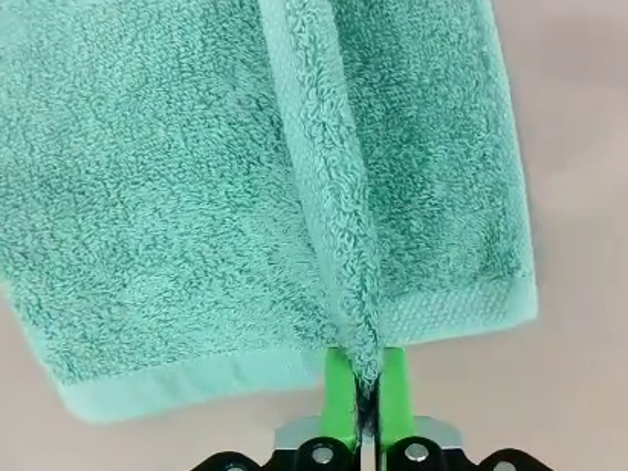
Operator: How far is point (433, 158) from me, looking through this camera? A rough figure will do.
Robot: 6 inches
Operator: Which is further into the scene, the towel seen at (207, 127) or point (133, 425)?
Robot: point (133, 425)
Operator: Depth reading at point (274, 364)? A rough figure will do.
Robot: 7 inches
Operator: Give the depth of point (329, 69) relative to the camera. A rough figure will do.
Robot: 5 inches
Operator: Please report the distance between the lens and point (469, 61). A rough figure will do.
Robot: 6 inches
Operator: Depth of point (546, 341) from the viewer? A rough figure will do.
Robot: 7 inches
